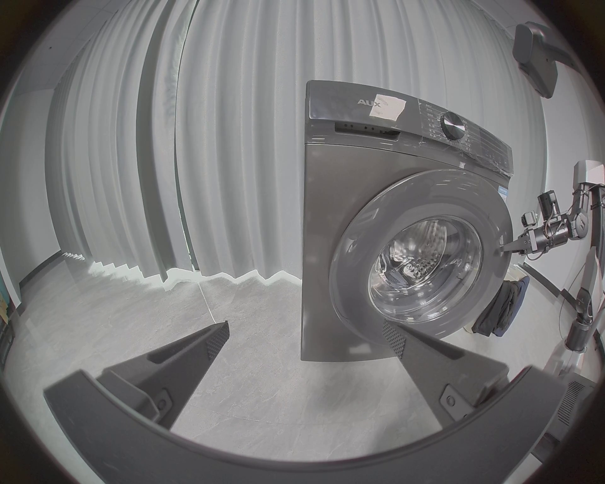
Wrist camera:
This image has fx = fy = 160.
Input: What's the distance from my viewpoint to the spot at pixel (398, 213)?
Output: 27.9 centimeters
Input: Measure the straight-line distance from the spot at pixel (349, 249) to the spot at pixel (353, 188).
Output: 11.5 centimeters
Input: The spot at pixel (349, 249) further away than the spot at pixel (350, 367)?
Output: Nope
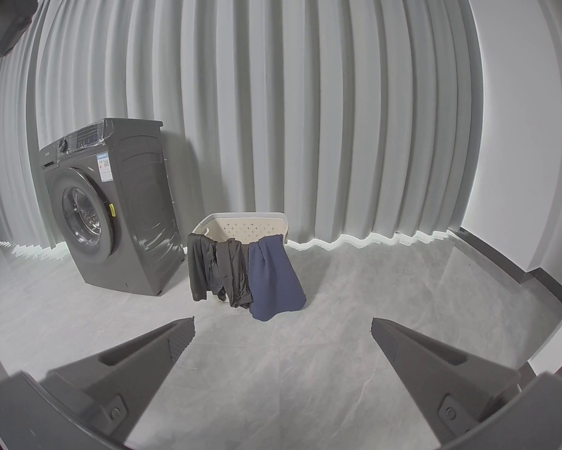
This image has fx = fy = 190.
Input: What's the distance from my viewpoint to the spot at pixel (141, 121)?
Output: 68.7 centimeters
Input: Measure the straight-line distance from the spot at pixel (429, 156) to the spot at pixel (429, 181).
Output: 20.3 centimeters
Input: The spot at pixel (350, 386) further away than the spot at pixel (429, 181)?
Output: Nope
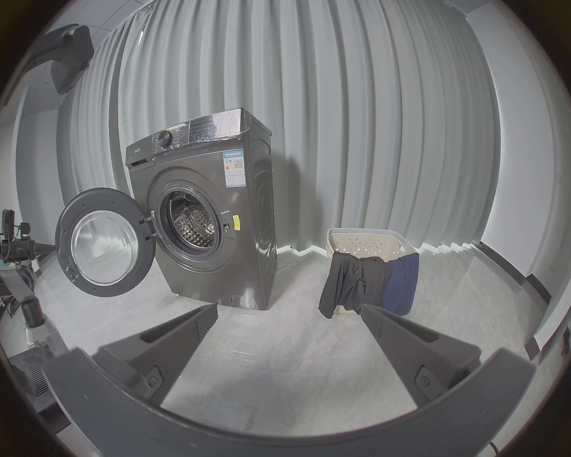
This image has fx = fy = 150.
Input: What's the distance from my viewpoint to the spot at pixel (277, 171)?
Output: 93.0 centimeters
Input: Measure the straight-line distance from the spot at pixel (287, 127) to the spot at pixel (321, 276).
Output: 95.1 centimeters
Input: The spot at pixel (265, 335) further away than the spot at pixel (230, 131)?
Output: Yep
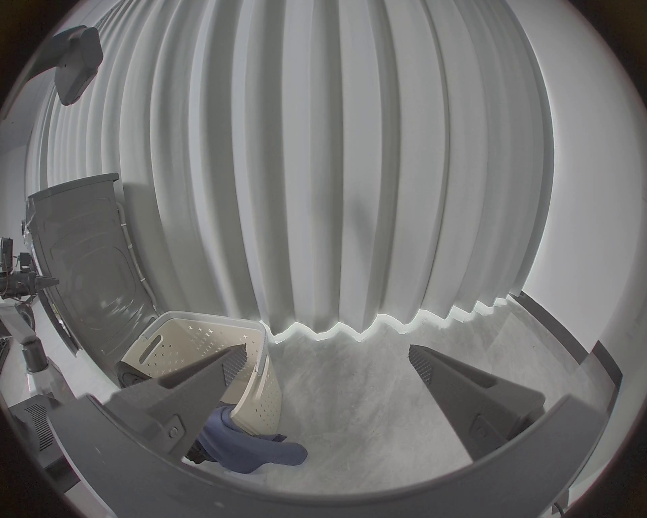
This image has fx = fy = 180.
Input: What's the distance from my viewpoint to the spot at pixel (400, 105)?
Output: 48.6 centimeters
Input: Measure the straight-line distance from the spot at pixel (309, 294) to the spot at pixel (472, 299).
Output: 87.8 centimeters
Input: The spot at pixel (472, 299) further away than the spot at pixel (478, 233)?
Output: Yep
